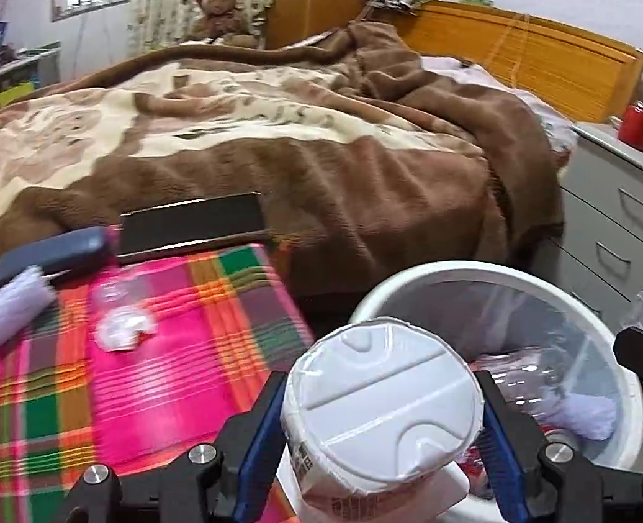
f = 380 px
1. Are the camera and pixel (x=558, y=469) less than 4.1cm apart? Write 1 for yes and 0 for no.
0
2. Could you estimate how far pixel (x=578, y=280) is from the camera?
75.0cm.
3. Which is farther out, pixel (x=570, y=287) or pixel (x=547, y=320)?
Pixel (x=570, y=287).
